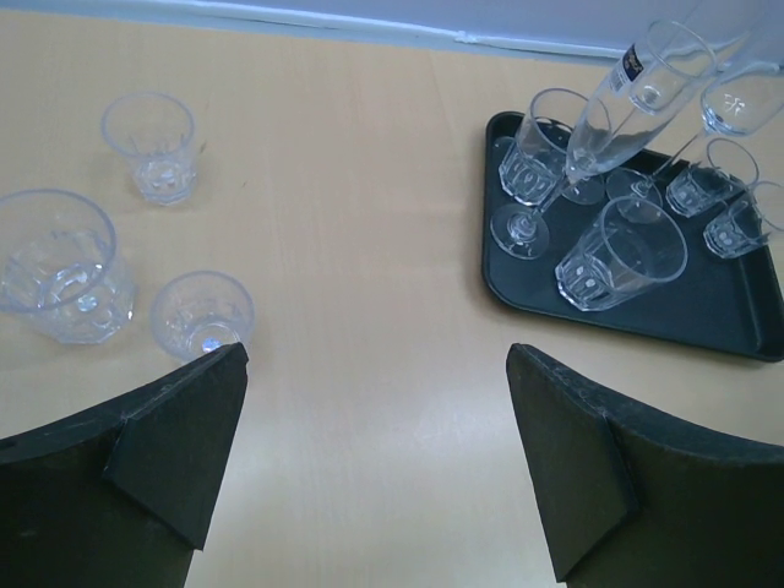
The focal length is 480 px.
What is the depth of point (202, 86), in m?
0.465
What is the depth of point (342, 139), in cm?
48.0
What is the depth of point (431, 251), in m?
0.452
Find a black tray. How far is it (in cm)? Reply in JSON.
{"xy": [723, 306], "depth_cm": 51.3}
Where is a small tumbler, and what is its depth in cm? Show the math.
Position in the image: (148, 125)
Edges: (129, 164), (193, 121)
Size in pixels = √((193 − 129)² + (164 − 121)²) = 77 px
Real size ≈ 6.2 cm
Depth = focal length × real size ÷ size in pixels = 480 × 6.2 ÷ 77 = 38.6 cm
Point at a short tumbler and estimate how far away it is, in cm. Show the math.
Position in the image: (66, 281)
Edges: (67, 192), (67, 342)
Size in pixels = 342 − 192 = 150 px
Real size ≈ 10.6 cm
Depth = focal length × real size ÷ size in pixels = 480 × 10.6 ÷ 150 = 33.9 cm
